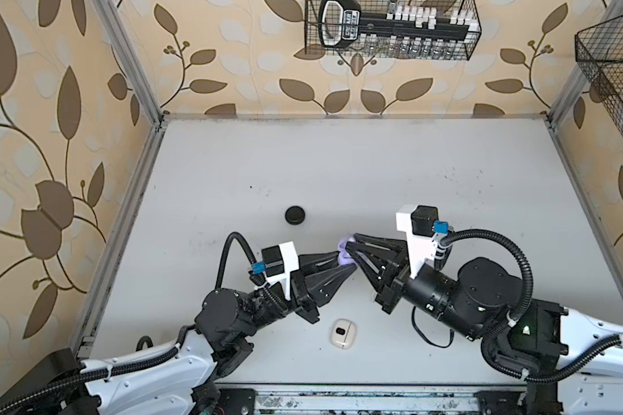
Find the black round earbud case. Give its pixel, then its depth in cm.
(295, 215), 101.0 cm
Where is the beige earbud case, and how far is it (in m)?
(343, 334), 0.818 m
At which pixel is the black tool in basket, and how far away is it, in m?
(341, 23), 0.852 m
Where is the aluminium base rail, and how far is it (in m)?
(271, 410), 0.761 m
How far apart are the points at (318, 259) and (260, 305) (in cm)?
10.7
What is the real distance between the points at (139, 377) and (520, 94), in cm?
113.0
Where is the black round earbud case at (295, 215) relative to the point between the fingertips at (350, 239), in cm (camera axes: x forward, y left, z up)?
40.1, 11.4, -1.8
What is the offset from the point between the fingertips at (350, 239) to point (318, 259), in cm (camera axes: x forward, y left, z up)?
2.5, 4.7, -3.6
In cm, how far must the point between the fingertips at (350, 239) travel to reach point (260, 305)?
16.2
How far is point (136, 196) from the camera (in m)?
1.094
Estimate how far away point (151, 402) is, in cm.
57.0
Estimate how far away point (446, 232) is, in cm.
51.4
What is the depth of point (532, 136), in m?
1.191
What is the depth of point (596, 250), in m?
0.961
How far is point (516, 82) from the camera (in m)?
1.165
